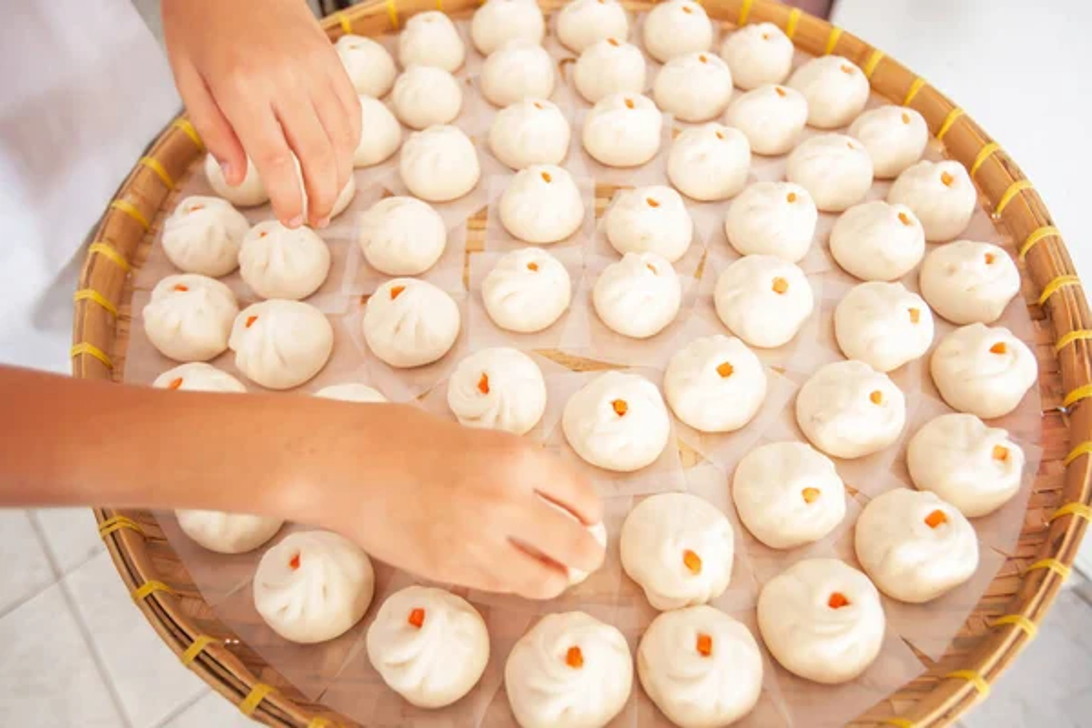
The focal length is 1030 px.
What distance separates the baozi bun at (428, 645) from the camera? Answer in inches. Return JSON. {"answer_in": 18.2}
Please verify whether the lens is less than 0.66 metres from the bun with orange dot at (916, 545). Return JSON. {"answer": true}
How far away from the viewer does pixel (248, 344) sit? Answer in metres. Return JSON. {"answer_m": 0.553}
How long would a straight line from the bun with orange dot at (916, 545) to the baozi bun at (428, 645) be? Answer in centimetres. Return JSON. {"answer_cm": 23.4}
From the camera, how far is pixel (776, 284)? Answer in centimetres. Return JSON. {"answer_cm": 56.4}
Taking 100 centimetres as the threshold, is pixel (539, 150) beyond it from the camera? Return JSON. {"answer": false}
